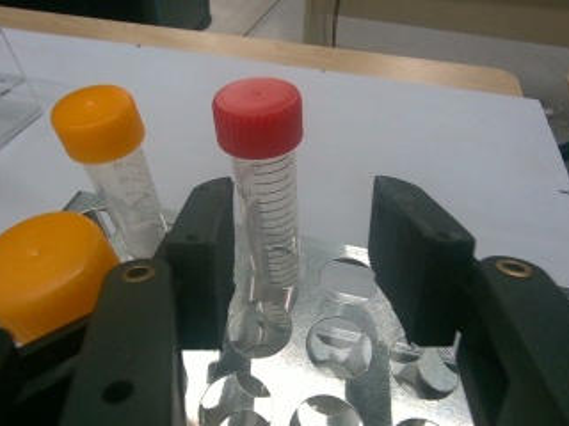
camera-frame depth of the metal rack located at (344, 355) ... 107 millimeters
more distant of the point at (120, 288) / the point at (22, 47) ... the point at (22, 47)
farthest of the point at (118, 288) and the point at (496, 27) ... the point at (496, 27)
